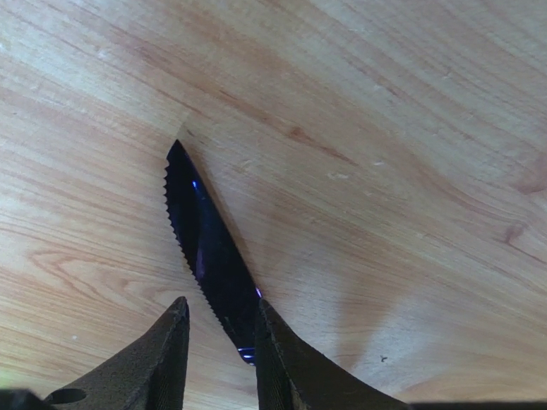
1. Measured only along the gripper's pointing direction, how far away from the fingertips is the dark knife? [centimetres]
0.9 cm
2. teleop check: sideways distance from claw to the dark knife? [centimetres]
left by 0.3 cm
